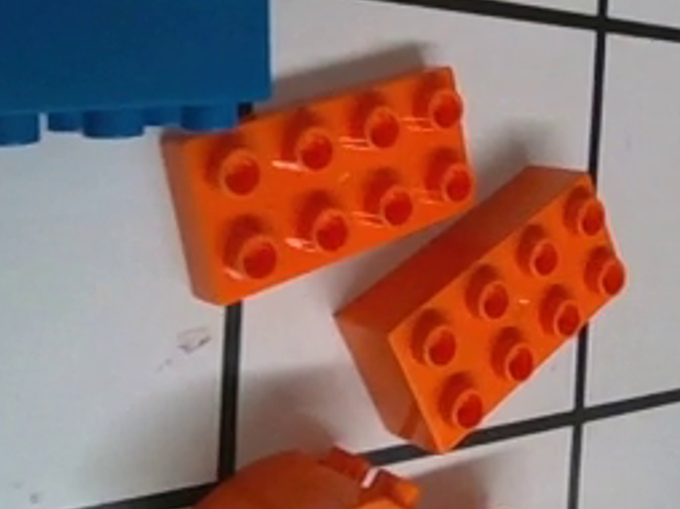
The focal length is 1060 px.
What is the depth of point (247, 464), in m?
0.208
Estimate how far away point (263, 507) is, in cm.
19.3
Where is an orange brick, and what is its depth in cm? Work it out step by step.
Position in the image: (325, 180)
Edge pixels: (305, 106), (342, 254)
Apparent size = √((342 − 305)² + (254 − 106)²) = 153 px
Real size ≈ 2.9 cm
Depth = focal length × real size ÷ apparent size = 1060 × 2.9 ÷ 153 = 20.1 cm
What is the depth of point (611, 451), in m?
0.280
